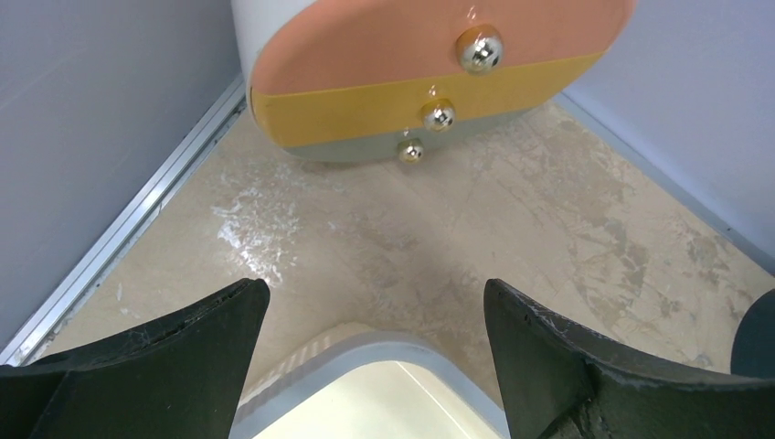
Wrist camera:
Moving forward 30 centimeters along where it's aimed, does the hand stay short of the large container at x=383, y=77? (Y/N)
N.
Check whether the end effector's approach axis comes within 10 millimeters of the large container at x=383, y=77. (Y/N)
N.
